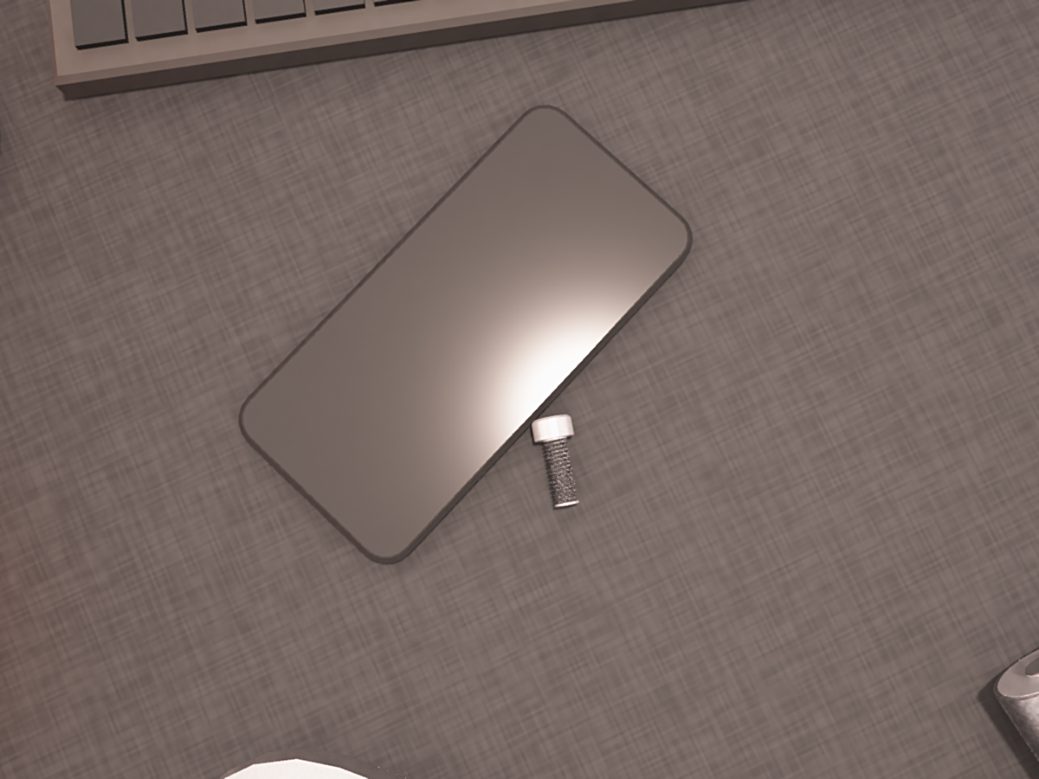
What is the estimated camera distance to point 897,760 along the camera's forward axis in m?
0.306

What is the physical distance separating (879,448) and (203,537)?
0.214m

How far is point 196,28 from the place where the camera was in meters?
0.317

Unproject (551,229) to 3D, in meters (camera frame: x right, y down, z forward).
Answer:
(0.010, -0.050, 0.318)

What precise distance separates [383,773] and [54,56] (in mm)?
246

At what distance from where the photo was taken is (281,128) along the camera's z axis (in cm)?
33.1

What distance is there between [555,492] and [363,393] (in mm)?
67

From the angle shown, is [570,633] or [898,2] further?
[898,2]

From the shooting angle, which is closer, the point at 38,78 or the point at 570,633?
the point at 570,633

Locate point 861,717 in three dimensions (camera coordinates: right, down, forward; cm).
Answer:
(10.4, 10.0, 30.8)

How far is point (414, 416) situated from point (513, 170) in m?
0.085

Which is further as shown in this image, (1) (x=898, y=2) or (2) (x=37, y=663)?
(1) (x=898, y=2)

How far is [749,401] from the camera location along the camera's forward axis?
320mm

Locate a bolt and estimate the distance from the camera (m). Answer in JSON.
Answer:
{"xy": [554, 441], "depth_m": 0.309}

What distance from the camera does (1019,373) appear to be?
1.051 ft

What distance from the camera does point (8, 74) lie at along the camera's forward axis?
334 millimetres

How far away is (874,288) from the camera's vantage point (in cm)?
32.4

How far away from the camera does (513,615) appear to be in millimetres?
312
